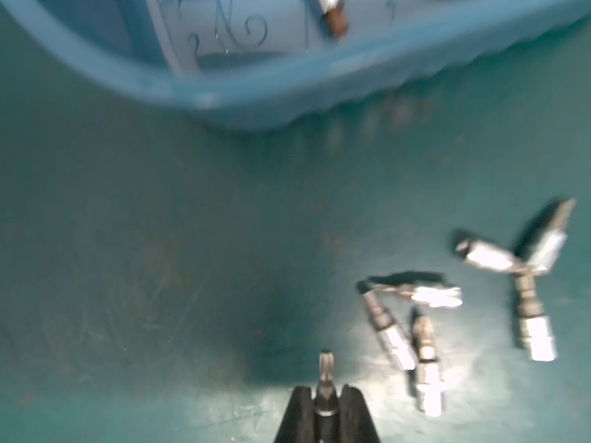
The distance from the camera to the point at x=89, y=113 is 13.9 cm.
The desktop seen at x=85, y=299 has a depth from the camera of 13.8 cm.
The point at x=203, y=239 is at a depth of 13.5 cm.
Seen from the camera, the point at x=69, y=440 lies at a depth of 13.7 cm.
The estimated depth of the point at x=418, y=263 from the camera is 13.0 cm.
The point at x=563, y=294 has a depth from the camera of 12.6 cm.
